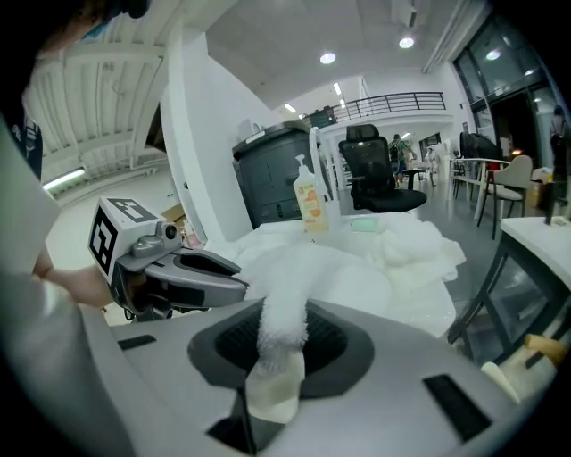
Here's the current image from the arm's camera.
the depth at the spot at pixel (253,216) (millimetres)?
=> 940 mm
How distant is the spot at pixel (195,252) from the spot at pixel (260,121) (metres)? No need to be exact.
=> 2.87 m
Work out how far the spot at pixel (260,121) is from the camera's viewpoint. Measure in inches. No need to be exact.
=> 82 in
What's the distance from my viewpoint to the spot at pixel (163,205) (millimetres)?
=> 2812 mm
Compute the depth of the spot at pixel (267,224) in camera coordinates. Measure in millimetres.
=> 767 mm
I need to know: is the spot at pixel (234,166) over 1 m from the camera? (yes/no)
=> no
